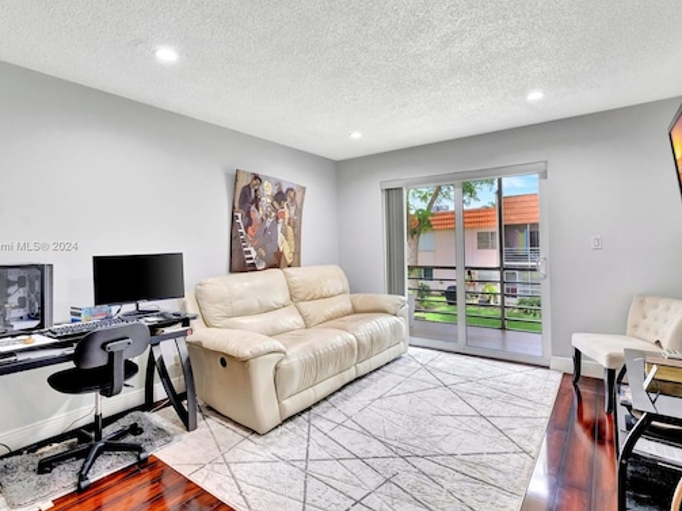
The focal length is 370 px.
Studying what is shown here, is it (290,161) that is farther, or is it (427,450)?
(290,161)

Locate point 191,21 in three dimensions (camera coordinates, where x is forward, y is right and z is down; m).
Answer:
(1.88, -0.77, -1.21)

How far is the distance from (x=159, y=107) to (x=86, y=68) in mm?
713

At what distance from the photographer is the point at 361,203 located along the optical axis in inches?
194

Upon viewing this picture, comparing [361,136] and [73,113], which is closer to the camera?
[73,113]

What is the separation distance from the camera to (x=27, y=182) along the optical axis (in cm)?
239

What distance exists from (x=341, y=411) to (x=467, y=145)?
303 cm

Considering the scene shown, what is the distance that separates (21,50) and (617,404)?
12.9ft

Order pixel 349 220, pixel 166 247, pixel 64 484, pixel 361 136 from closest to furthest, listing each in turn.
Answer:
pixel 64 484
pixel 166 247
pixel 361 136
pixel 349 220

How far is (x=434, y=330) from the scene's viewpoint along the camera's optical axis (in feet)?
15.4

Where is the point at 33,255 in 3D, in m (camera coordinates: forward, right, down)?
(2.41, -2.00, 0.00)

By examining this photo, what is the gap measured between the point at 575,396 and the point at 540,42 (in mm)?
2623

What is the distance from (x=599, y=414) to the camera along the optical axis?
273 cm

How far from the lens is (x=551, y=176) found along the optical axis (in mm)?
3609

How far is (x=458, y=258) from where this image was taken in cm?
421

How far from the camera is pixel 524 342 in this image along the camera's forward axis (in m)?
4.19

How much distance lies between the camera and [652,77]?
2.66 meters

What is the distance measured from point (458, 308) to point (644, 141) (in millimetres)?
2257

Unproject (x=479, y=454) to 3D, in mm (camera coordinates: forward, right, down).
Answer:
(2248, 819, 1178)

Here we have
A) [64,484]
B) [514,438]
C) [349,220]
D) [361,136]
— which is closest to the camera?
[64,484]

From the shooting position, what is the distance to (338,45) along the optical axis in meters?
2.13

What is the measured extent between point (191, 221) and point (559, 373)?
12.1 ft

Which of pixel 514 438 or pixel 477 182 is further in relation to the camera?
pixel 477 182
